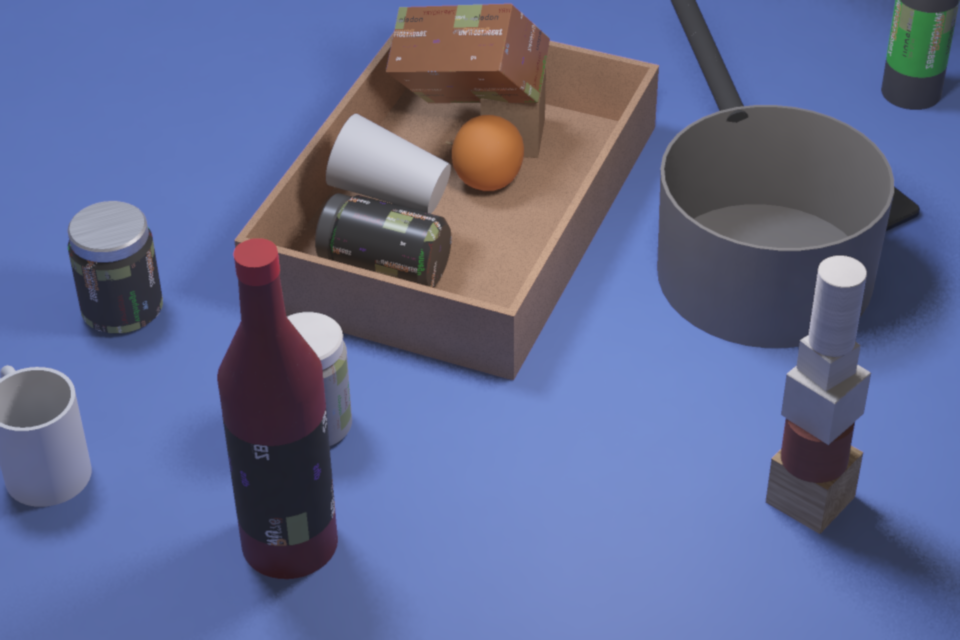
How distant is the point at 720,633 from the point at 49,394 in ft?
1.854

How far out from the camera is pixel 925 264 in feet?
5.727

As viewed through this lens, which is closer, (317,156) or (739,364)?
(739,364)

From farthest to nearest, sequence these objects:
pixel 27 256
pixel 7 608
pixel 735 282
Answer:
pixel 27 256 > pixel 735 282 > pixel 7 608

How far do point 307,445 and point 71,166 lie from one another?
23.17 inches

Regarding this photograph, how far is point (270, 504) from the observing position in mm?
1426

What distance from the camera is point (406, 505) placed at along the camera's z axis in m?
1.539

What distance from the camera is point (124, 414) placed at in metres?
1.617

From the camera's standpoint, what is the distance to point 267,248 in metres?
1.311

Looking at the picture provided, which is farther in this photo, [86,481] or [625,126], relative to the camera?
[625,126]

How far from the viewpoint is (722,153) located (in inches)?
69.14

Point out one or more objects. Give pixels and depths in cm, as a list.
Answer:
- mug (45, 449): 150.0 cm
- block (823, 404): 142.9 cm

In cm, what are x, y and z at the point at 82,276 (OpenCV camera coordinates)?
(-34.0, -3.7, 164.5)

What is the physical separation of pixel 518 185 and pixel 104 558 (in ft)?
1.839

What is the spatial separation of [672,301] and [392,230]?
25.5 cm

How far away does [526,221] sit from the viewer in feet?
5.874

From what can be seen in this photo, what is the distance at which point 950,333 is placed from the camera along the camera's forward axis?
1.679 m

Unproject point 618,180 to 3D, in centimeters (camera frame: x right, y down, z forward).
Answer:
(13.0, -13.1, 181.1)
